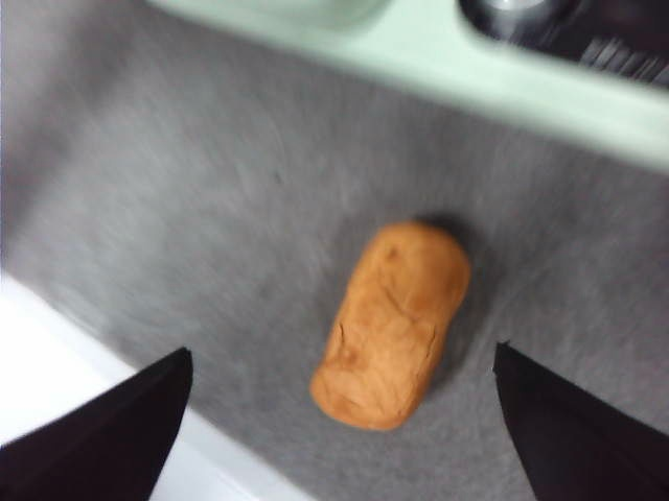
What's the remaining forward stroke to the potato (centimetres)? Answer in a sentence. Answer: Measured along the approach axis, the fingertips are short of the potato by 5.8 cm.
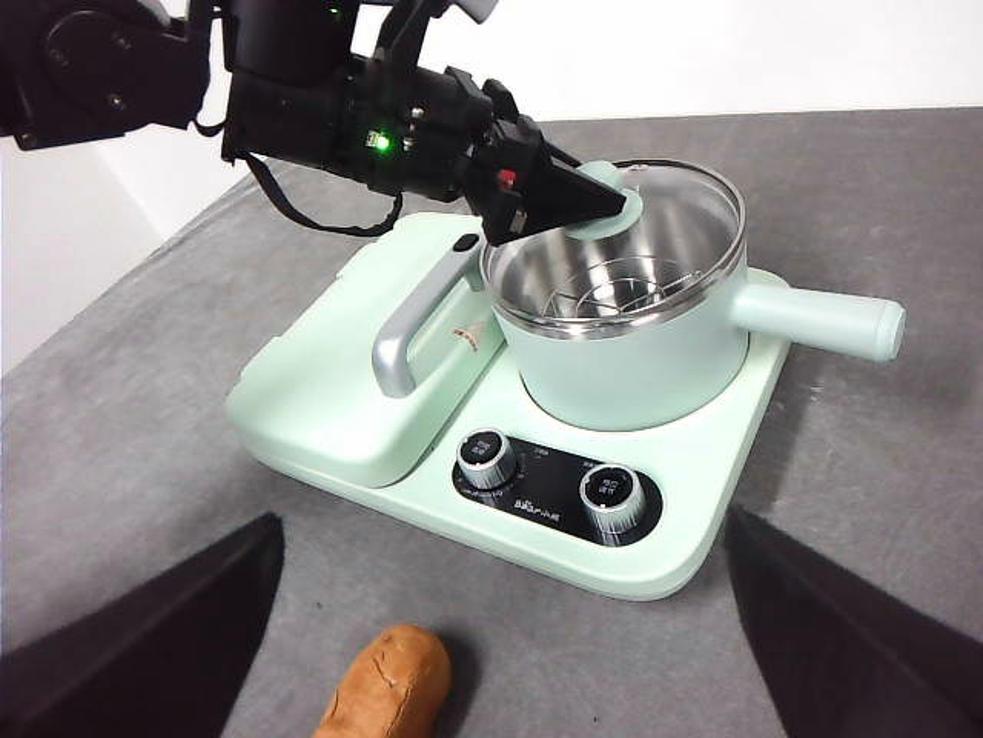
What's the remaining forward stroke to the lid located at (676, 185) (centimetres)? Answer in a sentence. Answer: Measured along the approach axis, the fingertips are short of the lid located at (676, 185) by 33.0 cm.
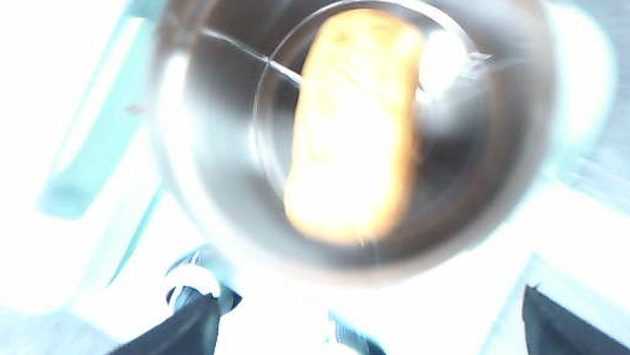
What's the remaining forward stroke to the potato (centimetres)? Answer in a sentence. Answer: Measured along the approach axis, the fingertips are short of the potato by 9.1 cm.
